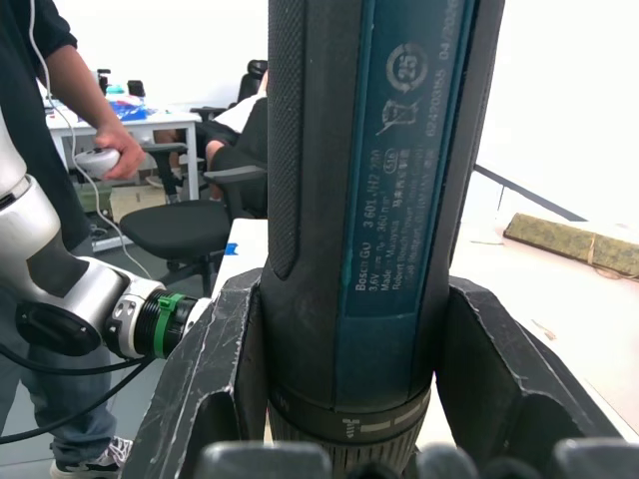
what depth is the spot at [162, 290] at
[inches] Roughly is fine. around 13 inches
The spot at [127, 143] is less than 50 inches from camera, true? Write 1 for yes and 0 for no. 1
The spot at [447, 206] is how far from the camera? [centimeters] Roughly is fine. around 6 centimeters
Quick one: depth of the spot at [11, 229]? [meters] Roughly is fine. around 0.28 meters
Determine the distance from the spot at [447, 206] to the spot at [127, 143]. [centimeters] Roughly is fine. around 73 centimeters
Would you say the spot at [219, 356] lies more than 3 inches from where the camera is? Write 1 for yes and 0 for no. 0
